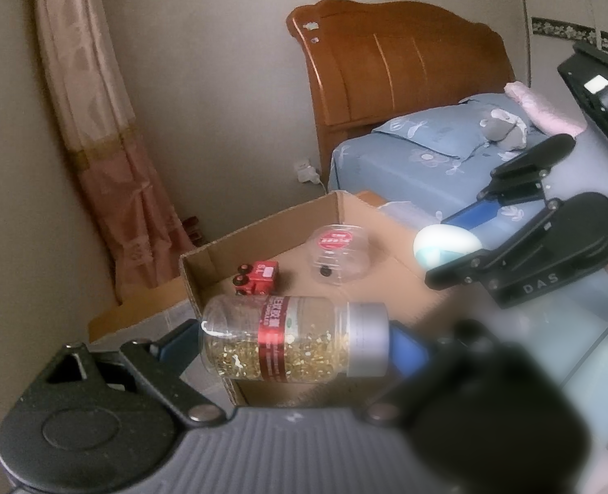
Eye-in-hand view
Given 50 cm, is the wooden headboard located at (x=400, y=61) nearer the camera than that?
no
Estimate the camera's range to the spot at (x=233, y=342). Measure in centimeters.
12.2
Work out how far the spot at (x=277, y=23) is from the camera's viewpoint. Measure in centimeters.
99.0
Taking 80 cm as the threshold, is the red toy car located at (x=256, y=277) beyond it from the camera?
no
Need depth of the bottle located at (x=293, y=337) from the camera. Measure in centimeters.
12.4
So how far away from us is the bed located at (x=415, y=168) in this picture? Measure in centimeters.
90.7
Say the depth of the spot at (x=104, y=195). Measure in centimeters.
71.8
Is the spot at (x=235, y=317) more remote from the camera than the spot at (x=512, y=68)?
no
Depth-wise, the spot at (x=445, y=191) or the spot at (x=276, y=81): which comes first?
spot at (x=445, y=191)
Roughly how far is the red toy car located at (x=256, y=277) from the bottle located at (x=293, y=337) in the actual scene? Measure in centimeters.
23.9
